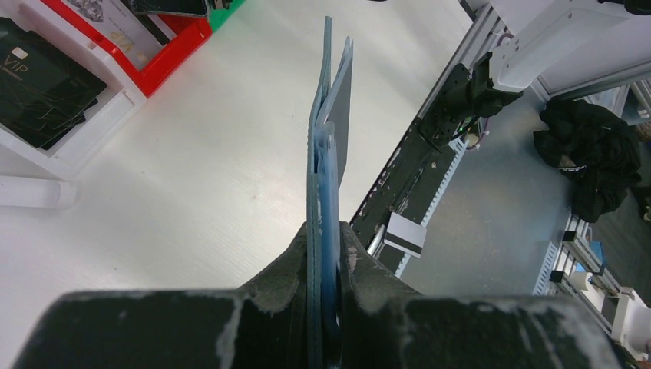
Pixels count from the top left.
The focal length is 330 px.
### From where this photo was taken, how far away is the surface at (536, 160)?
The camera is 0.780 m from the surface at (536, 160).

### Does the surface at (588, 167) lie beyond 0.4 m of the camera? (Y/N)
Y

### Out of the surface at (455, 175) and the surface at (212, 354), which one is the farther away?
The surface at (455, 175) is deeper.

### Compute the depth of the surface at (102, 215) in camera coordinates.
0.370 m.

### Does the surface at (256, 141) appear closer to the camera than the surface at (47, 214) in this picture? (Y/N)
N

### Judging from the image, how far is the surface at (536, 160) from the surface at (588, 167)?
Somewhere around 0.148 m.

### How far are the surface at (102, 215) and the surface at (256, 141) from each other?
roughly 0.203 m

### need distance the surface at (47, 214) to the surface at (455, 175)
Straight line: 0.621 m.

